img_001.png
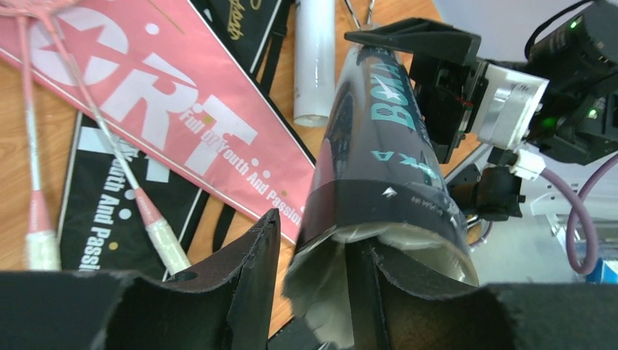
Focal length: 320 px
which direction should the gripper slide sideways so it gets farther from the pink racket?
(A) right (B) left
A
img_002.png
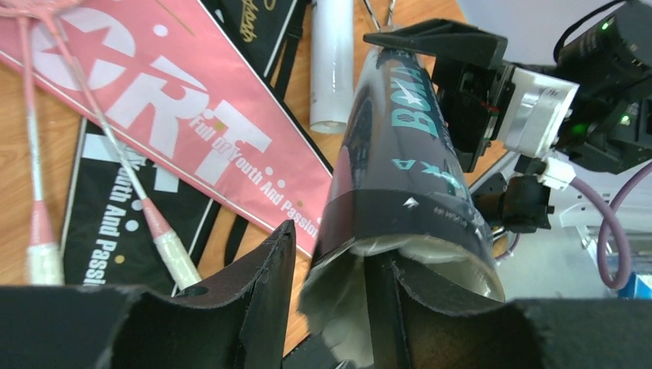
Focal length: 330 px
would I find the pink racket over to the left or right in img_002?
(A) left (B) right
A
